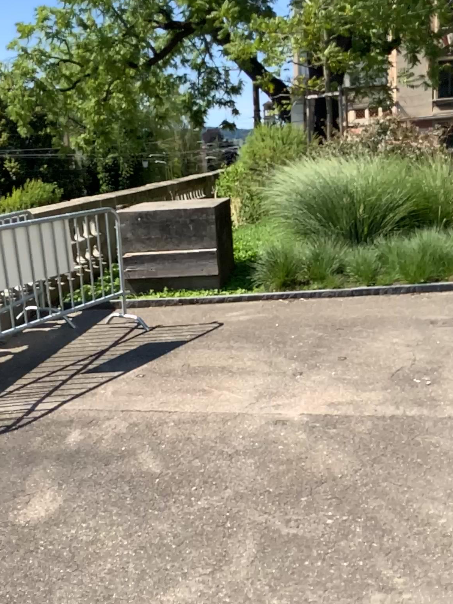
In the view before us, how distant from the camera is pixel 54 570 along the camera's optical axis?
91.3 inches

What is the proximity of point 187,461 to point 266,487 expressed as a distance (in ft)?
1.65

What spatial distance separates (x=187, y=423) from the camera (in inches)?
139

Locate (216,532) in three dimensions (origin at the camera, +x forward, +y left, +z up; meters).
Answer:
(2.45, 0.04, -0.92)

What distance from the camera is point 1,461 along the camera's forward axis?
10.7 ft

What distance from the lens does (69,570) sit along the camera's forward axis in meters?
2.31

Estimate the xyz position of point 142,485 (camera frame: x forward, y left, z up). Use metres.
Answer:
(2.89, 0.39, -0.86)

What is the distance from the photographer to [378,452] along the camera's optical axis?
2.96 m

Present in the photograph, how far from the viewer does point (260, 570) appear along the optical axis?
2195mm

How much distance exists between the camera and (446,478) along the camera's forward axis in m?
2.65

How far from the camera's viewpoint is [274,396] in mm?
3744

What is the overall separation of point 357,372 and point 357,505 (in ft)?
4.92

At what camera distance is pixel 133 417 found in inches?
144

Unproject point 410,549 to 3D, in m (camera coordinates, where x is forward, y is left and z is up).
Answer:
(2.21, -0.67, -0.90)
